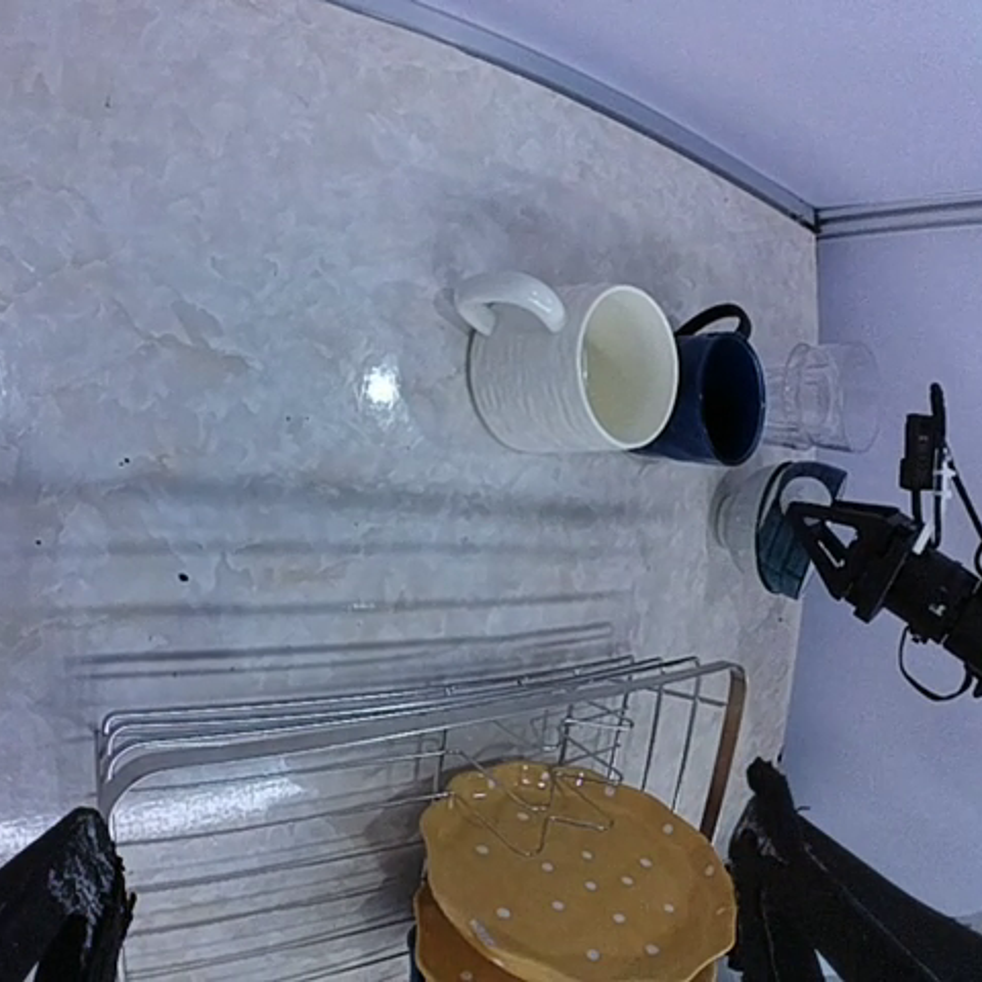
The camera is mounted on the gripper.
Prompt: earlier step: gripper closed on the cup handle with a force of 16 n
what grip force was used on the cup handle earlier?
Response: 16 n

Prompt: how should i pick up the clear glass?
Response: grip it gently around the sides, since it looks breakable and could slip.

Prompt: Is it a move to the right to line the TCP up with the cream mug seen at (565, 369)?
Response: yes

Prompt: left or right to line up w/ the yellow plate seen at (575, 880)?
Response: right

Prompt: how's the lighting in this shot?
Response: it's fairly bright with a cool bluish tint and some glare on the shiny surface.

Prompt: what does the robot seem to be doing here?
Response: sorting or putting away dishes

